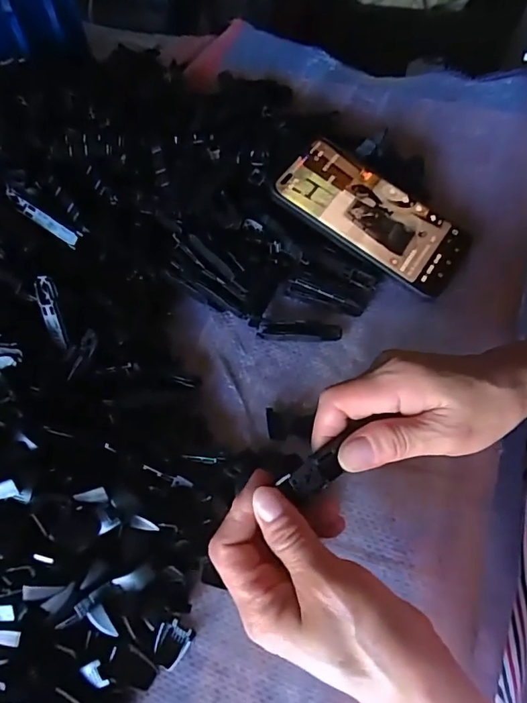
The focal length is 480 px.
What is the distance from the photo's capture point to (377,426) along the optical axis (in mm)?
244

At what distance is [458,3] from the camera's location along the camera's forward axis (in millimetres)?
1057

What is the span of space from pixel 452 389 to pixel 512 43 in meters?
1.217

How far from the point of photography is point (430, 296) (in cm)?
38.2

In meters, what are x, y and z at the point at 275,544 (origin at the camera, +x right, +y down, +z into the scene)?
(0.006, 0.092, 0.228)

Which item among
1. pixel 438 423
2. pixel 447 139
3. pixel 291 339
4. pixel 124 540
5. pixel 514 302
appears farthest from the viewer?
pixel 447 139

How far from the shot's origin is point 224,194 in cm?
39.1

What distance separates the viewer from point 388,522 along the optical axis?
305 millimetres

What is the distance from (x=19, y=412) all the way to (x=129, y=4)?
673mm

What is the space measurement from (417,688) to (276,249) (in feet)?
0.974

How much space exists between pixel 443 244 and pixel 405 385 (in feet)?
0.672

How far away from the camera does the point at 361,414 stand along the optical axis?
250mm

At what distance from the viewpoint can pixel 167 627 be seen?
27.5 cm

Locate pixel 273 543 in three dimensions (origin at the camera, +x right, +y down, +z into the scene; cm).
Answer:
(0.5, 9.1, 22.8)

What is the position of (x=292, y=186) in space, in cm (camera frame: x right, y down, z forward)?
(2.4, -13.7, 39.8)

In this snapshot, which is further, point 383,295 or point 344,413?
point 383,295

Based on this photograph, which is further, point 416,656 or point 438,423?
point 438,423

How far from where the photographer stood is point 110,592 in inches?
11.02

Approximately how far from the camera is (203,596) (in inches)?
11.47

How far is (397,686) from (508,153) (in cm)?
46.3

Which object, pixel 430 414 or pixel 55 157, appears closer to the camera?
pixel 430 414

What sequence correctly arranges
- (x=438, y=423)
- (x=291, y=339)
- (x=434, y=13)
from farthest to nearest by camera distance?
(x=434, y=13) > (x=291, y=339) > (x=438, y=423)

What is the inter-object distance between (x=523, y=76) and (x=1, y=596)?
25.72 inches
